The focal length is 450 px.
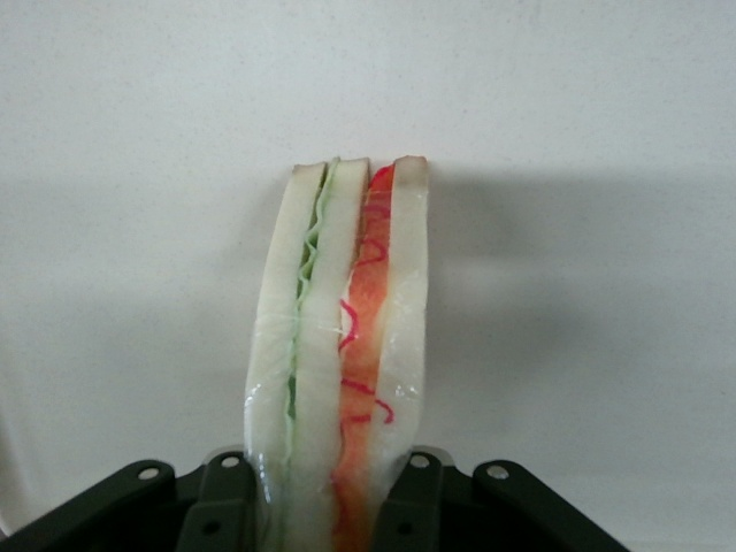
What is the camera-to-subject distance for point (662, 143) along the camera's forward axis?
160mm

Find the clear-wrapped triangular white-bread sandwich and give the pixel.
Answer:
(340,332)

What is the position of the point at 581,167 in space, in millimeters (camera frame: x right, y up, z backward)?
(78, 42, -164)

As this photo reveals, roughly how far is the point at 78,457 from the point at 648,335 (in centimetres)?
26.8

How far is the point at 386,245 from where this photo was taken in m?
0.130

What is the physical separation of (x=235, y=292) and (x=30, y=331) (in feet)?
0.310

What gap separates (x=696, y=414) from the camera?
19.8 centimetres

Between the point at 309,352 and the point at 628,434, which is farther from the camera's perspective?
the point at 628,434

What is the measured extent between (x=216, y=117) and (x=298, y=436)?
11.7cm

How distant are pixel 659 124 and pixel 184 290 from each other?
0.631ft

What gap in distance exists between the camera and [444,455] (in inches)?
8.18

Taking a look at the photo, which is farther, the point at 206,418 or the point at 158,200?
the point at 206,418

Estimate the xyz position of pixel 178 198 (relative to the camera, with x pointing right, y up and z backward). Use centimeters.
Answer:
(-7.5, 3.2, -17.2)

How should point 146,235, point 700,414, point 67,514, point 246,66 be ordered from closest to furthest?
point 67,514, point 246,66, point 146,235, point 700,414

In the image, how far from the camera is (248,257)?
0.180 metres

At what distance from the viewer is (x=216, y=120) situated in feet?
0.533

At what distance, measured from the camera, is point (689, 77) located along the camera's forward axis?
0.153 metres

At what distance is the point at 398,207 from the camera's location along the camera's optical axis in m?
0.138
